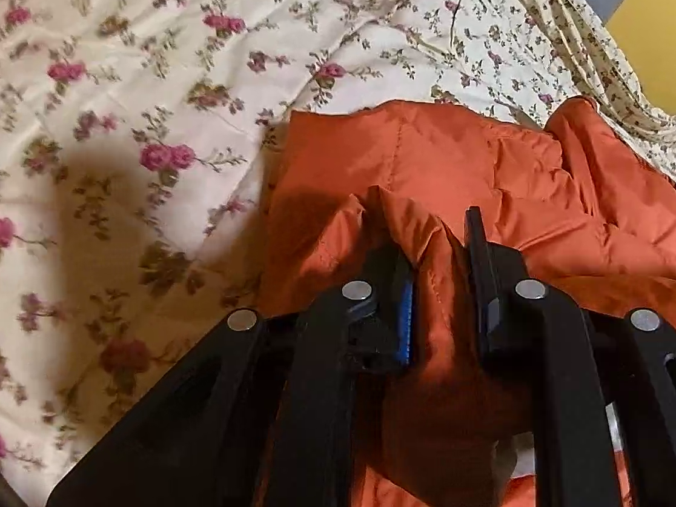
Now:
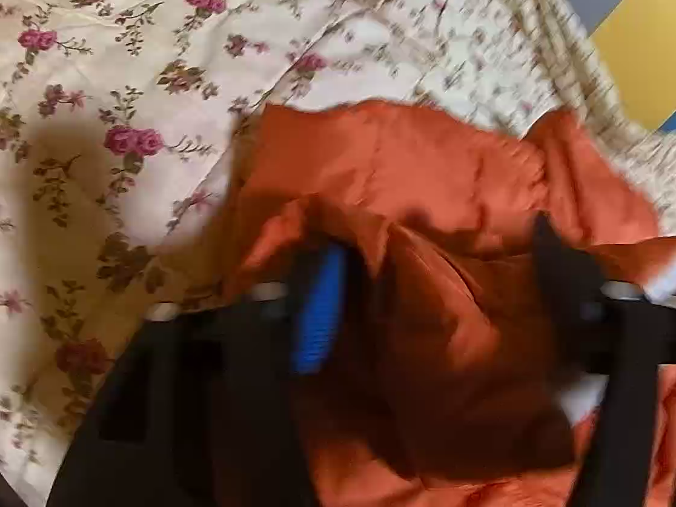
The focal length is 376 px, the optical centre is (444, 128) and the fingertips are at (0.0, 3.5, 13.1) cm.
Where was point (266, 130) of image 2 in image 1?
[293, 137]
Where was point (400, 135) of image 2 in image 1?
[420, 132]
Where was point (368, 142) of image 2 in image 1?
[390, 140]
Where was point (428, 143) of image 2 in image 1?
[447, 139]
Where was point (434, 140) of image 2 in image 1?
[453, 135]
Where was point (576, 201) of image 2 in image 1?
[596, 186]
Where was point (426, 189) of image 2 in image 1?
[448, 182]
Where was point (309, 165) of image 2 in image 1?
[335, 166]
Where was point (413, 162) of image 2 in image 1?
[434, 156]
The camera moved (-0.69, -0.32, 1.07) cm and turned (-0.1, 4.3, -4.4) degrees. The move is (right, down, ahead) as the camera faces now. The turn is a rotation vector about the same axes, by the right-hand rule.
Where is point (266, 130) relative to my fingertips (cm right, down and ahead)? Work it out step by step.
In image 1: (293, 137)
Lens distortion: too large to triangulate
Depth ~ 15.6 cm
Right of the camera ~ -8.0 cm
Down from the camera ~ 0.1 cm
Offset = (right, down, depth) - fingertips = (-8.0, 0.1, 15.6) - (0.0, 3.5, 13.1) = (-8.0, -3.4, 2.5) cm
Between the fingers? no
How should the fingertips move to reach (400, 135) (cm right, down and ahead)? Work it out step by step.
In image 1: (420, 132)
Lens distortion: too large to triangulate
Depth ~ 20.2 cm
Right of the camera = (x - centre x) * depth / focal length = (400 - 444) * 20.2 / 376 = -2.4 cm
Down from the camera = (y - centre y) * depth / focal length = (135 - 128) * 20.2 / 376 = 0.4 cm
Offset = (right, down, depth) - fingertips = (-2.4, 0.4, 20.2) - (0.0, 3.5, 13.1) = (-2.4, -3.1, 7.1) cm
Between the fingers? no
